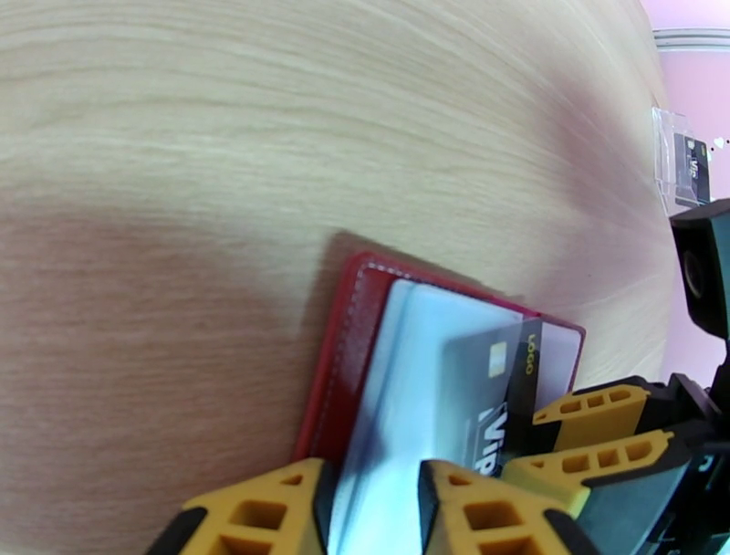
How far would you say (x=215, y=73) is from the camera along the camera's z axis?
67 mm

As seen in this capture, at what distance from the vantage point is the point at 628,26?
0.894 ft

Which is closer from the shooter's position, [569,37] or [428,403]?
[428,403]

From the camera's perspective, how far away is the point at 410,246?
10.5 centimetres

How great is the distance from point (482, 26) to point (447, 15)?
2.0cm

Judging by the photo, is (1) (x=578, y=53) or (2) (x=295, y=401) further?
(1) (x=578, y=53)

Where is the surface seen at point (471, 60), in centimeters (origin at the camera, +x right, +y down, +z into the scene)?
(3.5, -7.8, 11.2)

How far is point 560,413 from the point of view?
13.9cm

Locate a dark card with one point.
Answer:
(692,170)

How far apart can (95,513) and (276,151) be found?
9.6 cm

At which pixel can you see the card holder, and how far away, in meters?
[333, 366], 0.089 meters

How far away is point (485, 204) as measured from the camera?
123mm

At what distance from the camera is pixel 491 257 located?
128 millimetres

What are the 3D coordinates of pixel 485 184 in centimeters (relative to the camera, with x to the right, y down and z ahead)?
(3.9, -3.4, 12.2)

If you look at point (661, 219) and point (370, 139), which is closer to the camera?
point (370, 139)

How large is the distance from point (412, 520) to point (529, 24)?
21.1 centimetres

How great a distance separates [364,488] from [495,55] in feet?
0.50

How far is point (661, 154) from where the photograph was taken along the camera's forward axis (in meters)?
0.33

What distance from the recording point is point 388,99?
9.4cm
